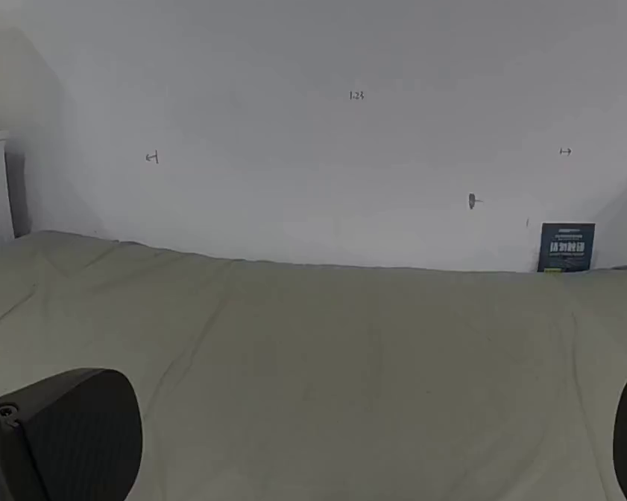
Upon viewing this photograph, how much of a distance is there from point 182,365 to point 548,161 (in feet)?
3.401

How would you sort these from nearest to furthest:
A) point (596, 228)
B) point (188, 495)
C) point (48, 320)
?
point (188, 495)
point (48, 320)
point (596, 228)

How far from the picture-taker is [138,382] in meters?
0.634

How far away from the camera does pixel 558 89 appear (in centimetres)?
96.8

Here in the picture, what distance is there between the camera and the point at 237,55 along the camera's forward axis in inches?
43.67

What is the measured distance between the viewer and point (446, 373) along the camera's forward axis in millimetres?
658

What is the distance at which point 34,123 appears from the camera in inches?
51.93

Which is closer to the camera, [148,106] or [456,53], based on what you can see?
[456,53]

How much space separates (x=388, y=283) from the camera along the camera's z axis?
101.2cm

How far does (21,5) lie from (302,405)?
1.672m

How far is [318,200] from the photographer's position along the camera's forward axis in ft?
3.919

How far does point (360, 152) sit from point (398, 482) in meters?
0.869

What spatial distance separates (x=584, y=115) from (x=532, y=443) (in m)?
0.933

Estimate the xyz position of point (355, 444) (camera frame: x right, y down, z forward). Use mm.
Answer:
(47, 257, 524)

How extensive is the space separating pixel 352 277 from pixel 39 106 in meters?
1.260

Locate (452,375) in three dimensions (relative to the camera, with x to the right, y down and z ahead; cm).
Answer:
(21.8, 21.0, 64.9)

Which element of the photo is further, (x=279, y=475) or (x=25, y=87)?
(x=25, y=87)

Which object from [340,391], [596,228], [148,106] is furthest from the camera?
[148,106]

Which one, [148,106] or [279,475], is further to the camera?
[148,106]

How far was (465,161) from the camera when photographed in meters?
1.085

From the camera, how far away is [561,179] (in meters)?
1.046

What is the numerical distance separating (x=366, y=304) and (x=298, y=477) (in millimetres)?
481

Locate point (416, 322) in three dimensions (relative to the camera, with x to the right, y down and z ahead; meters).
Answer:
(0.201, 0.148, 0.826)
